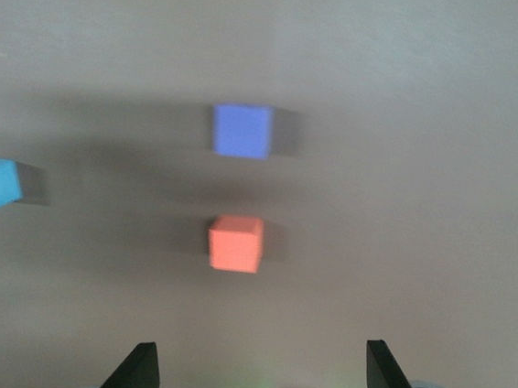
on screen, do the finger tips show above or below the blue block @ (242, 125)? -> below
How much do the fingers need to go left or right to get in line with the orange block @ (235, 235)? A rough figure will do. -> 6 centimetres left
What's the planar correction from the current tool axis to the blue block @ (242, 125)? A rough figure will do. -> 4 centimetres left; 14 centimetres up
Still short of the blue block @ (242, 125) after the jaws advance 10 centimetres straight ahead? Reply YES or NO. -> YES
